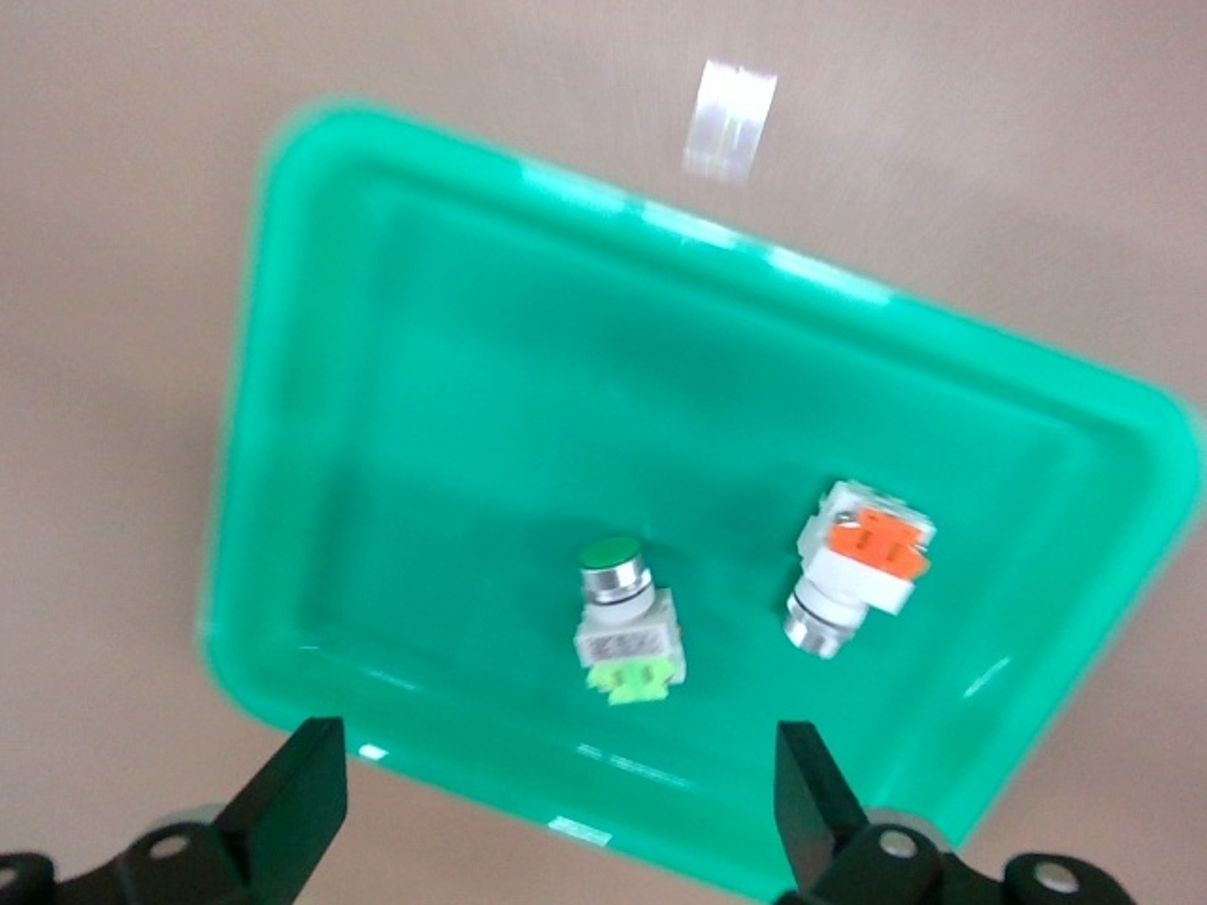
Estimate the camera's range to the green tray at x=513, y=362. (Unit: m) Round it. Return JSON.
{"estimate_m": 0.28}

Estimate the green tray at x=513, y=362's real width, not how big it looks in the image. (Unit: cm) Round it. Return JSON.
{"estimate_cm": 33}

